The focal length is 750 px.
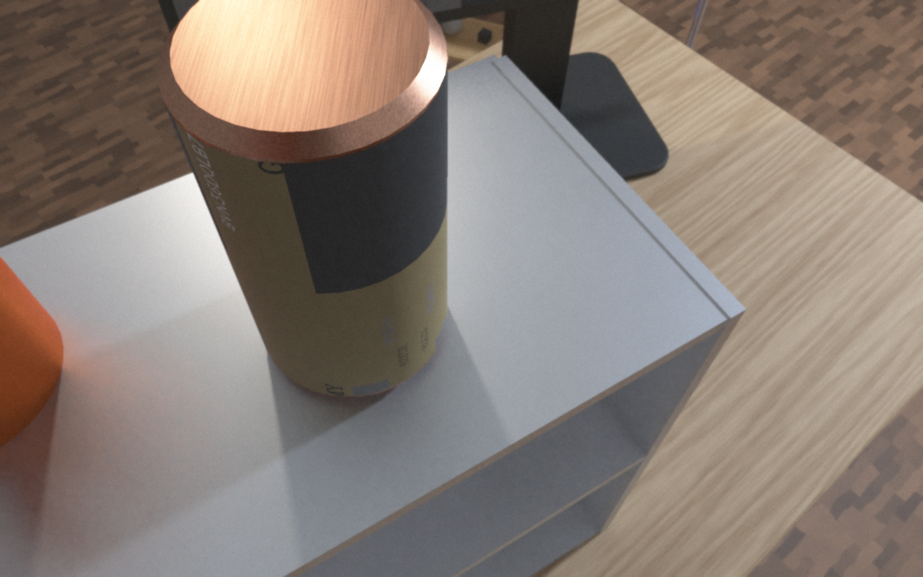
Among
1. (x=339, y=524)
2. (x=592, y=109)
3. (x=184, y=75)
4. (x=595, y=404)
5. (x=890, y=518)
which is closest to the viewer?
(x=184, y=75)

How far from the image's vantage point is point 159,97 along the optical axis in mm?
1710

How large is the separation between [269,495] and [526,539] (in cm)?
30.3

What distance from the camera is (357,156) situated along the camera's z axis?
15.8 centimetres

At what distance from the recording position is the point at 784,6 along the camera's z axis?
1933mm

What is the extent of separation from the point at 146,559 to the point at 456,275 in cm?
13.9

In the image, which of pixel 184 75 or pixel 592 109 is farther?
pixel 592 109

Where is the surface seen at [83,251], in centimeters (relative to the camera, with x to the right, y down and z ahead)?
(-14.4, -1.4, 28.5)

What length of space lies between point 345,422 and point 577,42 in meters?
0.647

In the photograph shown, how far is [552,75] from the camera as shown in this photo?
67.6 centimetres

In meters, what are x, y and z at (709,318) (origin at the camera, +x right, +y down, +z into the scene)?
(0.091, 0.011, 0.274)

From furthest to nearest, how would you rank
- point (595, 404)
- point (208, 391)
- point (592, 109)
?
1. point (592, 109)
2. point (595, 404)
3. point (208, 391)

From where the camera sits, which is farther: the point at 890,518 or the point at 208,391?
the point at 890,518

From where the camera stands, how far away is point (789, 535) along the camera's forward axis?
118.6 cm

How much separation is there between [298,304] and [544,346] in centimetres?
9.9

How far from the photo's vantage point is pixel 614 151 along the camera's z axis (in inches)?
27.34

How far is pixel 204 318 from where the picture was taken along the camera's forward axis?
0.886 feet

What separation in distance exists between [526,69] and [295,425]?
1.608 feet

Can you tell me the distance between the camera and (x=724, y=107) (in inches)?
29.28

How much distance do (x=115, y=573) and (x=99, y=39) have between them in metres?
1.904

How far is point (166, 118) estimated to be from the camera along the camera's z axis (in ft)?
5.487

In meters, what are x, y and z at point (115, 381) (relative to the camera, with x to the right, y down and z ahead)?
(-0.118, 0.032, 0.256)
